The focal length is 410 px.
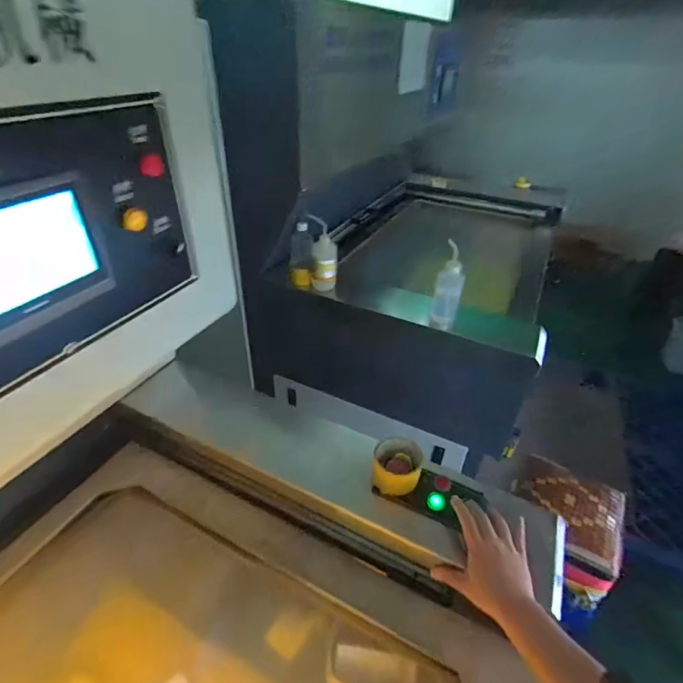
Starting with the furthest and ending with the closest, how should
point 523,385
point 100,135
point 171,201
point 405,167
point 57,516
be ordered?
point 405,167 > point 523,385 > point 57,516 > point 171,201 > point 100,135

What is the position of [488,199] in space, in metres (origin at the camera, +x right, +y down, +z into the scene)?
(0.842, -0.817, 2.347)

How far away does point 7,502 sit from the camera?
0.737m

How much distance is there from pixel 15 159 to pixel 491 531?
0.731 meters

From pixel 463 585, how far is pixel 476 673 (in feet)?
0.452

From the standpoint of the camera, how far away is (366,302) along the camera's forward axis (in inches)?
98.06

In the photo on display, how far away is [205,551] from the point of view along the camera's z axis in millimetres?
971

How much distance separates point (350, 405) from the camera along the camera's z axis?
145.5cm

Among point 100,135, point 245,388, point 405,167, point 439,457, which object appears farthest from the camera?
point 405,167

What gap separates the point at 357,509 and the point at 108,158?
1304 millimetres

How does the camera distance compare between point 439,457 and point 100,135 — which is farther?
point 439,457

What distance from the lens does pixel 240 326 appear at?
1.460 metres

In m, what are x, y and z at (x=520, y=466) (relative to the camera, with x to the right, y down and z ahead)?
(0.599, 0.417, 1.364)

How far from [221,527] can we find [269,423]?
57.0 centimetres

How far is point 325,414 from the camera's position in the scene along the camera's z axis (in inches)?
58.79

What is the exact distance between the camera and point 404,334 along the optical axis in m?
1.452

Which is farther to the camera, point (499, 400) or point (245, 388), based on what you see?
point (245, 388)

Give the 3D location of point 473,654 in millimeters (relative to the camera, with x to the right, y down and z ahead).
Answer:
(192, 455, 593)

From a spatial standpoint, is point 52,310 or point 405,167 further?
point 405,167

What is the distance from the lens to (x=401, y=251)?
2141 mm

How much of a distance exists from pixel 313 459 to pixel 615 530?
3.274 feet

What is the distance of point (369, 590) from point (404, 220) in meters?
1.782

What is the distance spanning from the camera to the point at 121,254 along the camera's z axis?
0.511 meters
